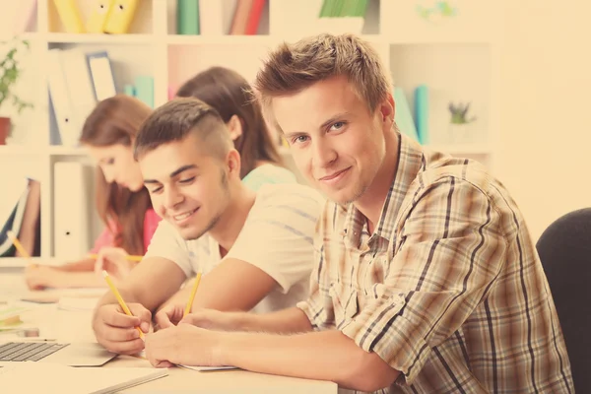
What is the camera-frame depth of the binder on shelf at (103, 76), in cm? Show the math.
Edge pixels: (96, 53), (106, 98)
True size parallel to the image plane ≈ 19.7 cm
Size in pixels = √((106 - 96)² + (98 - 53)²) = 46 px
Focal length ≈ 760 px
Depth = focal length · true size / size in pixels = 760 · 19.7 / 46 = 325.5 cm
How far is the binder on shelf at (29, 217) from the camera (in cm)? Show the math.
Edge pixels: (31, 178), (30, 256)
True size parallel to the image plane ≈ 33.1 cm
Size in pixels = √((31 - 30)² + (256 - 178)²) = 78 px
Depth = focal length · true size / size in pixels = 760 · 33.1 / 78 = 322.5 cm
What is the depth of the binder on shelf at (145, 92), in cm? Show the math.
Edge pixels: (151, 76), (151, 108)
True size parallel to the image plane ≈ 13.8 cm
Size in pixels = 108 - 76 = 32 px
Depth = focal length · true size / size in pixels = 760 · 13.8 / 32 = 327.8 cm
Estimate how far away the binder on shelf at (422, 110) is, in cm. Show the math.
Edge pixels: (421, 84), (421, 144)
True size parallel to the image plane ≈ 24.8 cm
Size in pixels = 144 - 84 = 60 px
Depth = focal length · true size / size in pixels = 760 · 24.8 / 60 = 314.1 cm
